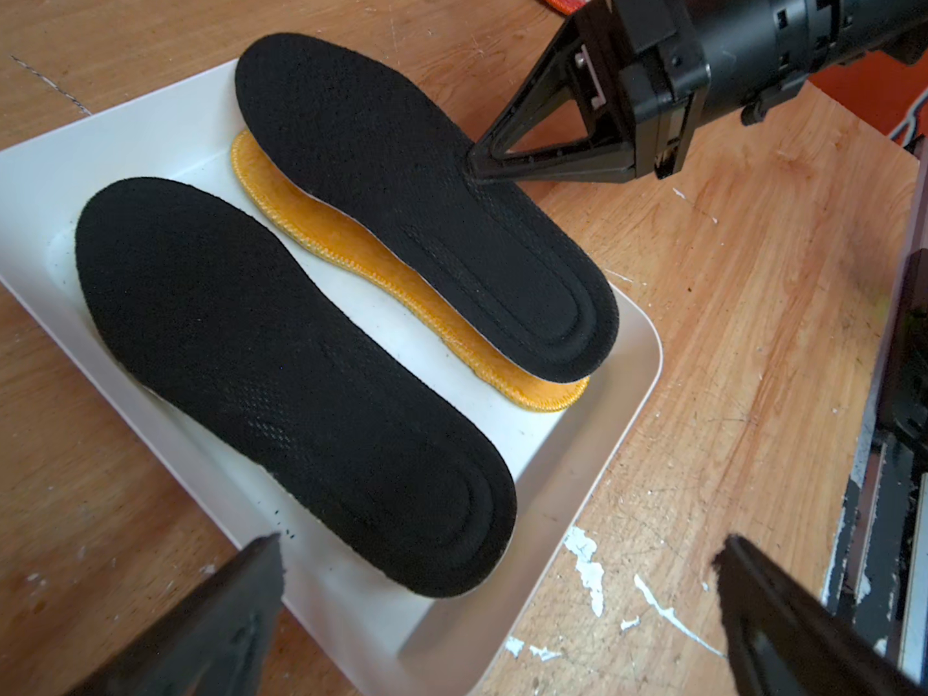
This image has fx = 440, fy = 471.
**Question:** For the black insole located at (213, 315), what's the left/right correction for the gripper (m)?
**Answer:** I'd say 0.122 m to the left.

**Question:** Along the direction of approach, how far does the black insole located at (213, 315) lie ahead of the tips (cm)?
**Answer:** Roughly 10.6 cm.

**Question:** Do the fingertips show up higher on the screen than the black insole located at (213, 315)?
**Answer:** No.

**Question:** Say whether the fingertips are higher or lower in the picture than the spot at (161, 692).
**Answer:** In the picture, the fingertips appear higher than the spot at (161, 692).

